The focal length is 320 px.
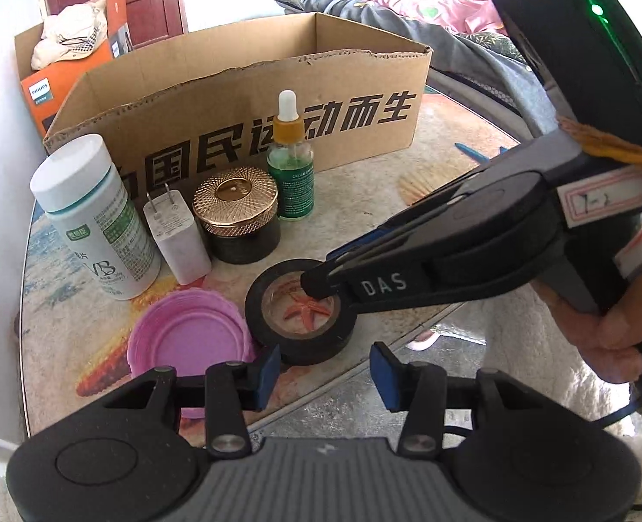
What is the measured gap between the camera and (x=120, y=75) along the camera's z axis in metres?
0.280

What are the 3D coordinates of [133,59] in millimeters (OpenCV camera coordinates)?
(-218, -237, 277)

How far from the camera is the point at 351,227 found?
9.56 inches

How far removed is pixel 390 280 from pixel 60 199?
162 millimetres

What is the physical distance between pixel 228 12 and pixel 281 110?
6.551ft

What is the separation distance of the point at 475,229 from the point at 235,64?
399 mm

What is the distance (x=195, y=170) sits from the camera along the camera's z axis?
0.216 meters

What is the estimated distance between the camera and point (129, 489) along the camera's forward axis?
0.040m

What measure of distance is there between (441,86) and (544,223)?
0.564 meters

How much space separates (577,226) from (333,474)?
0.280 ft

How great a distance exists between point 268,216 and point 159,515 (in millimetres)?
180

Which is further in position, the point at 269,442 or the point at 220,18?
the point at 220,18

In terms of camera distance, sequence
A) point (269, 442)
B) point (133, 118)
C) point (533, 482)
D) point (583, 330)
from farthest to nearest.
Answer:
point (133, 118), point (583, 330), point (269, 442), point (533, 482)

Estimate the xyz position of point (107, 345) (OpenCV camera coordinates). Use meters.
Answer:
(-0.144, 0.055, 0.178)

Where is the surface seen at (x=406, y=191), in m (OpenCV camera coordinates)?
(0.074, -0.061, 0.272)

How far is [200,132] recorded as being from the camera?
0.196 m

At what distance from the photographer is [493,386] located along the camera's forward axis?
79mm

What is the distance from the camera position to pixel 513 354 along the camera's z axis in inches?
10.36

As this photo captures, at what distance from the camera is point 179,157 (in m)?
0.201

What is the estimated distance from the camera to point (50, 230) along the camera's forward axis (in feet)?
0.810

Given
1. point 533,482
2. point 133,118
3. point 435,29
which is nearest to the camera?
point 533,482

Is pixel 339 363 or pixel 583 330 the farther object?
pixel 339 363

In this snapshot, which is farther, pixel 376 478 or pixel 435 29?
pixel 435 29
